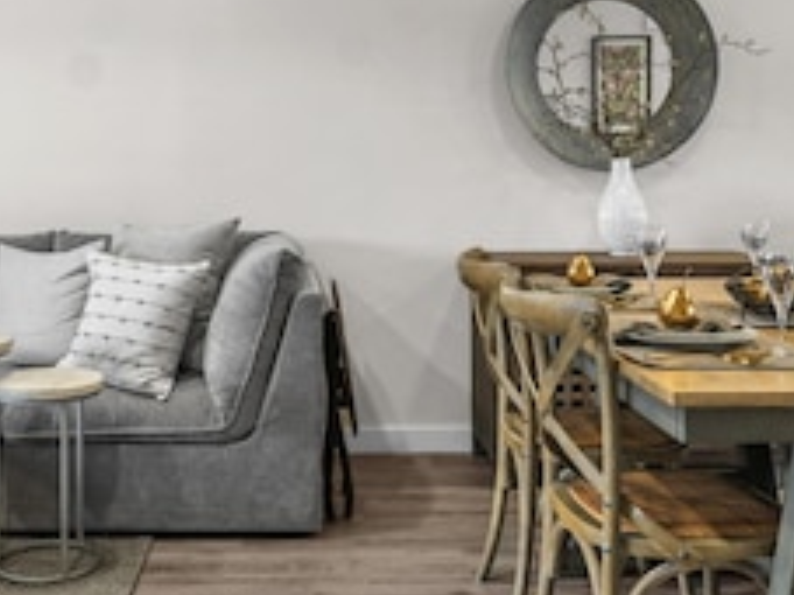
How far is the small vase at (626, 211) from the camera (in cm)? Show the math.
Edges: (623, 156), (623, 254)
True span ~ 33.4 cm
Apparent span = 254 - 156 = 98 px
Focal length ~ 1150 px
Distance = focal length * true span / apparent span = 1150 * 33.4 / 98 = 391.9 cm
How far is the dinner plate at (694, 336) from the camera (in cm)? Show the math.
Edges: (615, 335), (755, 341)
True span ~ 25.0 cm
Apparent span = sqrt((755 - 615)**2 + (341 - 335)**2) = 140 px
Distance = focal length * true span / apparent span = 1150 * 25.0 / 140 = 205.4 cm
